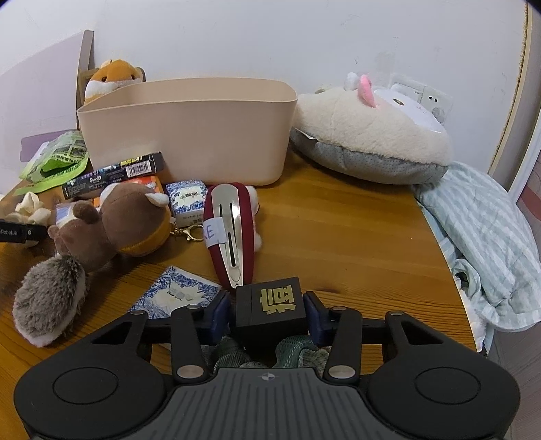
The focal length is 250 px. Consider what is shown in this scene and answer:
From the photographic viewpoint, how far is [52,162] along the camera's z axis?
32.5cm

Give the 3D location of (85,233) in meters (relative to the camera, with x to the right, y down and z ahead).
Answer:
(-0.147, 0.009, 0.167)

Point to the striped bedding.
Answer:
(489,244)

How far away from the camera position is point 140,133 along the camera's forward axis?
0.853 feet

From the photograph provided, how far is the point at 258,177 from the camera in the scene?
321 mm

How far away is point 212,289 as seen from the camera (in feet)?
0.614

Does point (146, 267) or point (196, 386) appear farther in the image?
point (146, 267)

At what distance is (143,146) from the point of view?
27.3cm

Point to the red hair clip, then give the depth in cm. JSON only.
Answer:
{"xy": [231, 231], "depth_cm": 22.1}

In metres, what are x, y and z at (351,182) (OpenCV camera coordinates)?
(0.124, -0.057, 0.378)

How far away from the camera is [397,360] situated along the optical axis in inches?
2.20

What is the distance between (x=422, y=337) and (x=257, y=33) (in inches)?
24.18

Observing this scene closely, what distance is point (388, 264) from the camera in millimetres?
249

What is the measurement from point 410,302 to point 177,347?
22.2 centimetres

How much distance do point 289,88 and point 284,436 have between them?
0.401 metres

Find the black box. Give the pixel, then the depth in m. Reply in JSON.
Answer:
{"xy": [270, 306], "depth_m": 0.126}

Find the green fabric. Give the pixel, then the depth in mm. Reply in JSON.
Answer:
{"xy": [234, 355], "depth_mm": 129}

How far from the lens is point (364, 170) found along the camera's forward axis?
32.5cm

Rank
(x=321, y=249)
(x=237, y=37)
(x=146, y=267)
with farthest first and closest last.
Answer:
(x=237, y=37), (x=321, y=249), (x=146, y=267)

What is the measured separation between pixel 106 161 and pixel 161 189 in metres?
0.115

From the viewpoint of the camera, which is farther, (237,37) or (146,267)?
(237,37)
